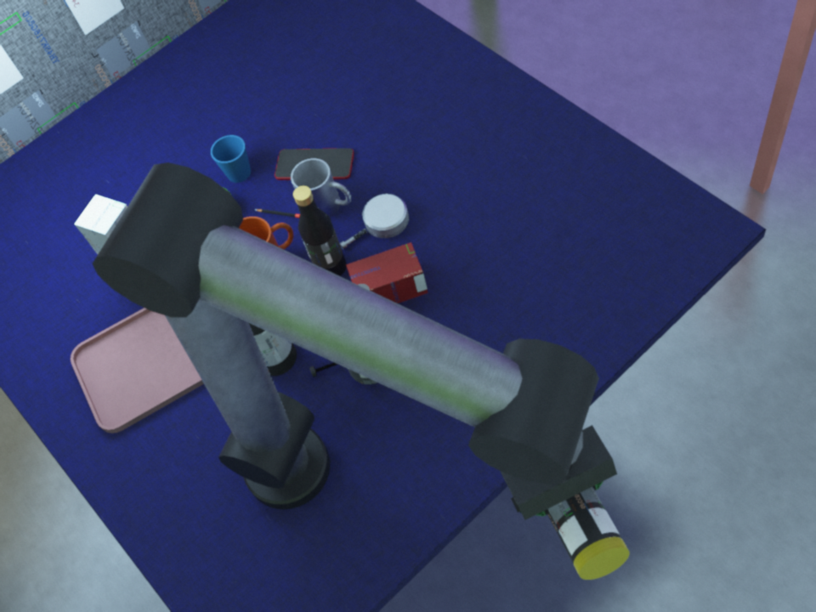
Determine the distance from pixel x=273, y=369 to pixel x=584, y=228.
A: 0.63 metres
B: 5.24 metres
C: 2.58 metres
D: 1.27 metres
A: 0.63 metres
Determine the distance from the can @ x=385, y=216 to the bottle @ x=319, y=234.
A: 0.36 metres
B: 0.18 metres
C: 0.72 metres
B: 0.18 metres
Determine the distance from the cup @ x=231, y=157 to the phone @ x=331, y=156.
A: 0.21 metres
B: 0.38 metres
A: 0.21 metres
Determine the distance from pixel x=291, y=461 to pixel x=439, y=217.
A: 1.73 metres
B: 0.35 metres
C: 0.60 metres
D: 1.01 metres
C: 0.60 metres
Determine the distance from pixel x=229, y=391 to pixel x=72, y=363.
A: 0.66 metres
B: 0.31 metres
A: 0.66 metres
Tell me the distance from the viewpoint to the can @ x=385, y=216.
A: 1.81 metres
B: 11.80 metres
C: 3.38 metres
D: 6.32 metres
A: 1.81 metres
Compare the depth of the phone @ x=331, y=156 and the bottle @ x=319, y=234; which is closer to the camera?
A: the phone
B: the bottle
B: the bottle
